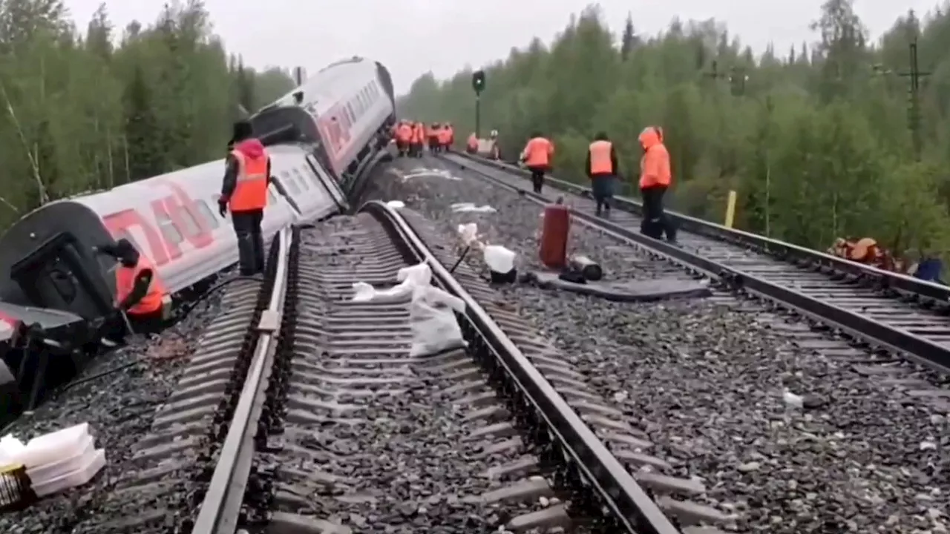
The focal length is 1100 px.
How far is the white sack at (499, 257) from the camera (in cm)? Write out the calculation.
Edge pixels: (483, 255), (516, 255)
Actual size ≈ 33.9 cm
Size in pixels = 516 − 483 = 33 px
Depth = focal length × actual size / size in pixels = 1100 × 33.9 / 33 = 1130.0 cm
